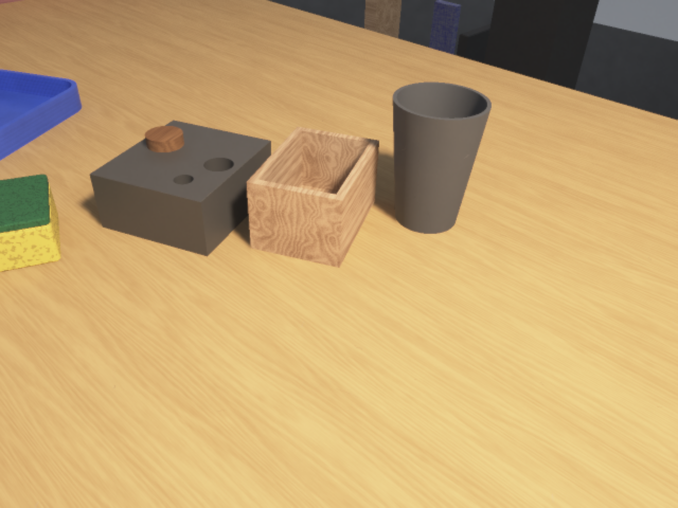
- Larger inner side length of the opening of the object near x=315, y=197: 0.086 m
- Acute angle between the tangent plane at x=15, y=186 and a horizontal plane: 0 degrees
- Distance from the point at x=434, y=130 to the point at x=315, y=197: 0.095 m
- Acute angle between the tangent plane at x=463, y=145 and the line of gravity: 6 degrees
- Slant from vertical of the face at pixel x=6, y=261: 0 degrees
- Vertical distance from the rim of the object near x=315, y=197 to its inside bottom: 0.051 m
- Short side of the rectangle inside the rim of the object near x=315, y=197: 0.058 m
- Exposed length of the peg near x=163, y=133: 0.009 m
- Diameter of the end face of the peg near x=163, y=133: 0.029 m
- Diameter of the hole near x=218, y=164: 0.023 m
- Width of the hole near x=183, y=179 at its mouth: 0.015 m
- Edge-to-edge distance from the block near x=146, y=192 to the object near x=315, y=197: 0.018 m
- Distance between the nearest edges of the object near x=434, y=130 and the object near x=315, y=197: 0.015 m
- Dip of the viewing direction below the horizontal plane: 36 degrees
